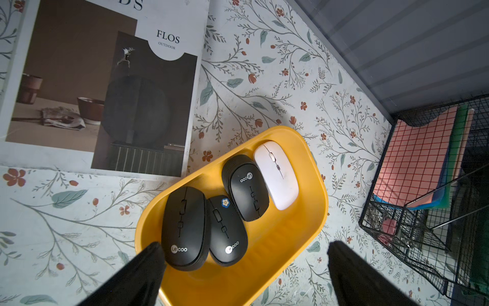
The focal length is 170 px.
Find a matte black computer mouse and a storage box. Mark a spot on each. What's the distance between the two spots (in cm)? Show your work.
Matte black computer mouse: at (243, 182), depth ≈ 24.9 cm
Storage box: at (281, 234), depth ≈ 28.0 cm
Difference in the image plane ≈ 10.4 cm
Depth difference = 28.0 - 24.9 = 3.1 cm
Distance = sqrt(difference in the image plane^2 + depth difference^2) = sqrt(10.4^2 + 3.1^2) = 10.9 cm
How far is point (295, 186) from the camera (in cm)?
29.9
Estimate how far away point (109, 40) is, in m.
0.194
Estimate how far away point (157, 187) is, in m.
0.239
